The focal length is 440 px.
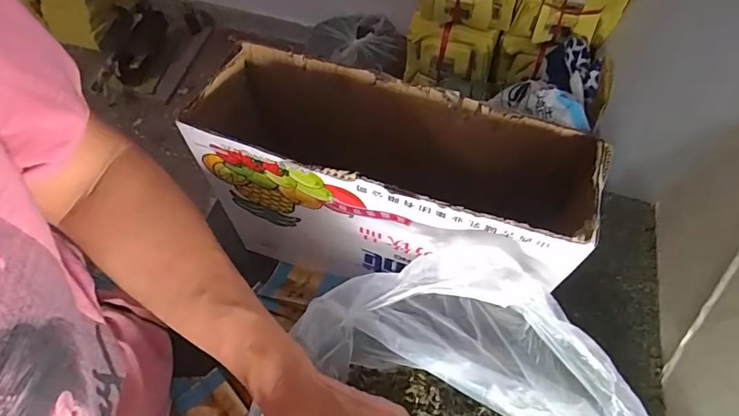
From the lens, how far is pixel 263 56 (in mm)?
425

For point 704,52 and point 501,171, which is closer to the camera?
point 501,171

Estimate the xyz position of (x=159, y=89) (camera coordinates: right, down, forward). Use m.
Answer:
(-0.930, -0.526, 1.967)

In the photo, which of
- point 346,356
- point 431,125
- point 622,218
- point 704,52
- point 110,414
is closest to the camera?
point 110,414

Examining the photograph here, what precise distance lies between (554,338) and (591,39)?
103.6cm

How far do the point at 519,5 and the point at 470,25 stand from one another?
0.413ft

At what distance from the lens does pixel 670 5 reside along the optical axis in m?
0.812

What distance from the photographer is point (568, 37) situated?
108.9cm

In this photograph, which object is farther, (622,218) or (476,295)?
(622,218)

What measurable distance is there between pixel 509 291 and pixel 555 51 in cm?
96.3

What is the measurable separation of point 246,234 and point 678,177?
0.603 m

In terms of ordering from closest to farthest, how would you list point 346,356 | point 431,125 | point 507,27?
point 346,356 → point 431,125 → point 507,27

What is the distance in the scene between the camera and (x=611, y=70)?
983 millimetres

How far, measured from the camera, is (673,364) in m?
0.498

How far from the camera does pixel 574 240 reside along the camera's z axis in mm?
314

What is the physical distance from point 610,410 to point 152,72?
2126 mm

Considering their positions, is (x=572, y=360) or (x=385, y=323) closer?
(x=572, y=360)

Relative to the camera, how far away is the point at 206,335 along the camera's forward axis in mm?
313

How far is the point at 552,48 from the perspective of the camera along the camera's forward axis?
111.7 centimetres

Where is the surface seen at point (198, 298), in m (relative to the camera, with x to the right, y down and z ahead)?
(-0.119, 0.063, 0.308)

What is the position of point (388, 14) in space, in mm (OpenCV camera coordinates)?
(79, -805, 1849)

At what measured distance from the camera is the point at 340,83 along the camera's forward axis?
415 millimetres

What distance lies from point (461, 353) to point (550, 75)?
949 millimetres
